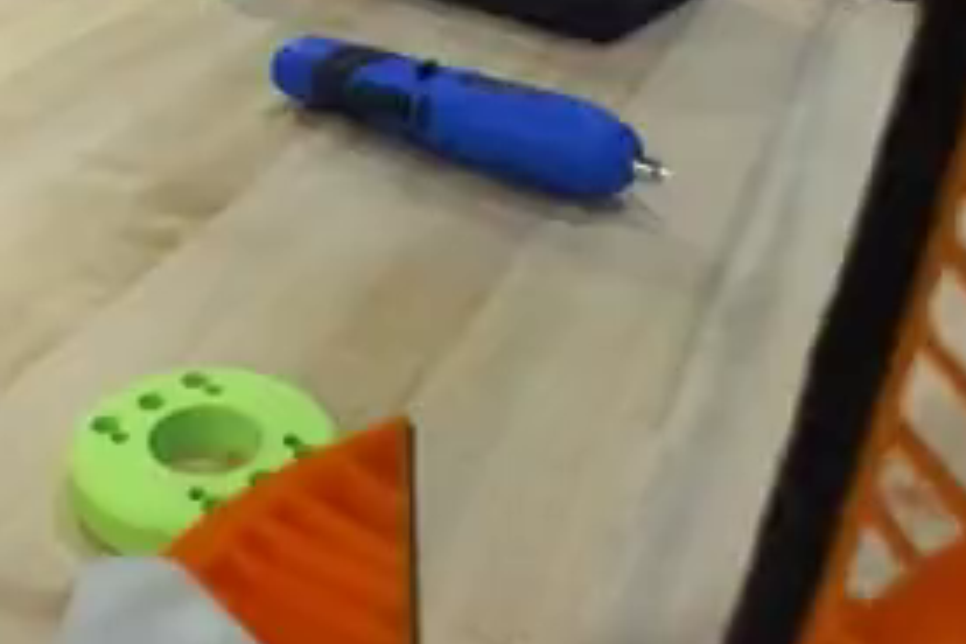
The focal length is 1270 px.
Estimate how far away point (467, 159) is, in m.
0.626
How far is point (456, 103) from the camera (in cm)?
62.0
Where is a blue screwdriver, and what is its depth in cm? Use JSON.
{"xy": [537, 138], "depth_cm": 59.9}
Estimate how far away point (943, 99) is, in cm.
12.3
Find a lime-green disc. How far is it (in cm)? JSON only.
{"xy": [180, 442], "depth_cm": 43.2}
